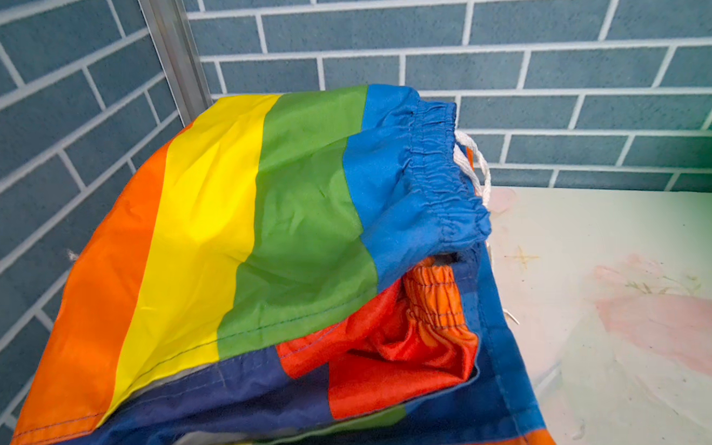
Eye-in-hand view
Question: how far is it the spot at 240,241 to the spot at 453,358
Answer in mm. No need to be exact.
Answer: 136

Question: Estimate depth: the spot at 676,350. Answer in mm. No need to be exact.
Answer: 274

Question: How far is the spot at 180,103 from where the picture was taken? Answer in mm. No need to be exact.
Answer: 436

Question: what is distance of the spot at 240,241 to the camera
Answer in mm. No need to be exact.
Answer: 218

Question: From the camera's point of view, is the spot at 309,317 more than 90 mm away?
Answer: yep

